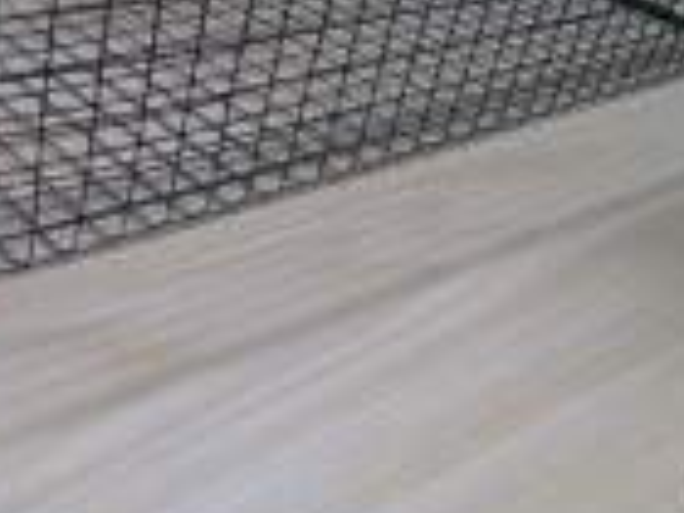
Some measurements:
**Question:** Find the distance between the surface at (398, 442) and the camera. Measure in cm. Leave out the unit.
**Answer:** 21.9

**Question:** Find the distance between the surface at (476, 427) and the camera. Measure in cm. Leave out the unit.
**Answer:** 22.8

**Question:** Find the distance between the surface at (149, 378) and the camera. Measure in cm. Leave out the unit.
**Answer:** 21.5

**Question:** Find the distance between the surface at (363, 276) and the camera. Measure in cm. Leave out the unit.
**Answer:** 26.5

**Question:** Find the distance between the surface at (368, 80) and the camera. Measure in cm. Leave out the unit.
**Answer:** 36.4

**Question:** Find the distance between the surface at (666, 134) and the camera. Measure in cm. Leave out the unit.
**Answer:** 37.8

